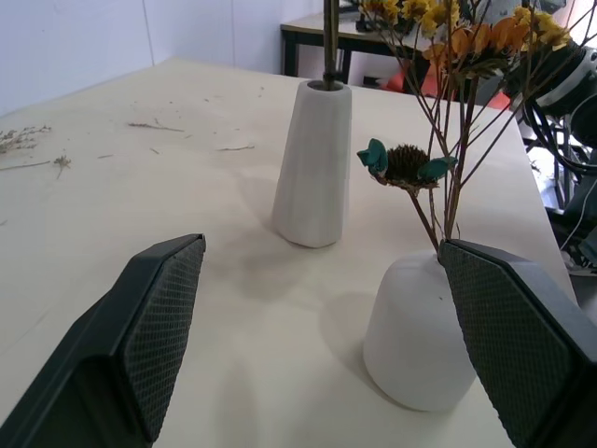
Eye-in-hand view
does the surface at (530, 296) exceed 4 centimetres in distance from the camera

yes

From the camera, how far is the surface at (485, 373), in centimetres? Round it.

approximately 8 centimetres

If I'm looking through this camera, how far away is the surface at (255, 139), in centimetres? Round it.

approximately 55 centimetres

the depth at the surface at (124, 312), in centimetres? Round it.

approximately 6 centimetres

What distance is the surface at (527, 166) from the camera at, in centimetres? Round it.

approximately 54 centimetres

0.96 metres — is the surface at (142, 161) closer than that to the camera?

yes

